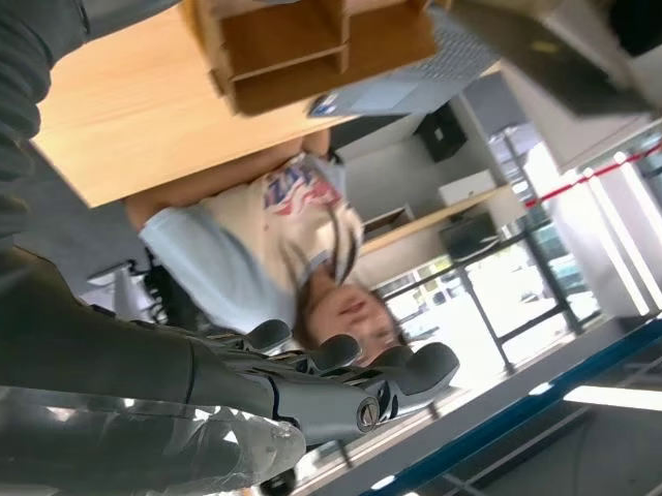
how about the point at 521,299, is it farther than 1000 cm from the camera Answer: No
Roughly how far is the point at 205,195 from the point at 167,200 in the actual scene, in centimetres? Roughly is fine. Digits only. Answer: 8
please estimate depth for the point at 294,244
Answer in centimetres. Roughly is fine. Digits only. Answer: 93
